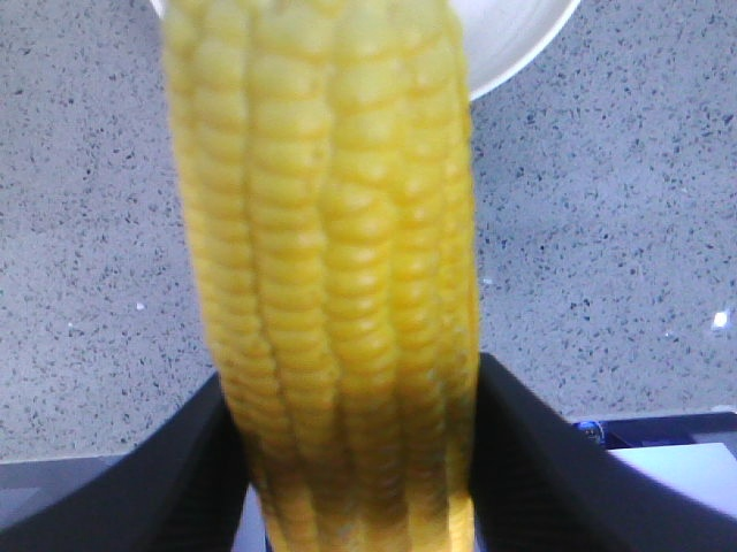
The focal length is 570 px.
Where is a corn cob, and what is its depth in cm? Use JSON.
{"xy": [327, 263], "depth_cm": 7.9}
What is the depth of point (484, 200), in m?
0.25
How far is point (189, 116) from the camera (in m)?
0.07
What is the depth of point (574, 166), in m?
0.24
